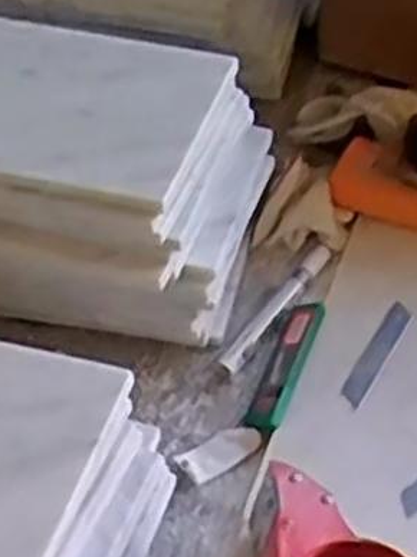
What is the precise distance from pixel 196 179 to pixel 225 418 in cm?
16.5

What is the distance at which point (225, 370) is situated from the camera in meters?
0.730

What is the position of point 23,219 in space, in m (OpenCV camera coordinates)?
(-0.113, -0.035, 0.656)

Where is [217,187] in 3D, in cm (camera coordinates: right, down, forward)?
(0.6, -5.8, 68.4)

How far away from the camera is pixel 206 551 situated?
0.632 meters

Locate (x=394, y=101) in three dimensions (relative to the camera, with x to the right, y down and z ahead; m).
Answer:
(0.154, -0.145, 0.866)

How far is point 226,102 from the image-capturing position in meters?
0.701

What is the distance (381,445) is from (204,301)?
0.149 metres

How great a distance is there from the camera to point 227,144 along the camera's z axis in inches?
27.67

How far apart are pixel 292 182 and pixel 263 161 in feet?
0.217

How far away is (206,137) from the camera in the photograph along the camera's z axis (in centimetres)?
66.5

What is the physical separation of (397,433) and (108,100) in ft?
0.936

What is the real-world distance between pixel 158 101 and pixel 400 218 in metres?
0.237

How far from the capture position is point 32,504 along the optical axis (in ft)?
1.697

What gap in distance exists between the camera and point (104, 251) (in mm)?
655

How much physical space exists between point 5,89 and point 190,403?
0.239m

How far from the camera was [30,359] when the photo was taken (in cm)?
58.8

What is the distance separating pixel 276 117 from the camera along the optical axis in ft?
2.973
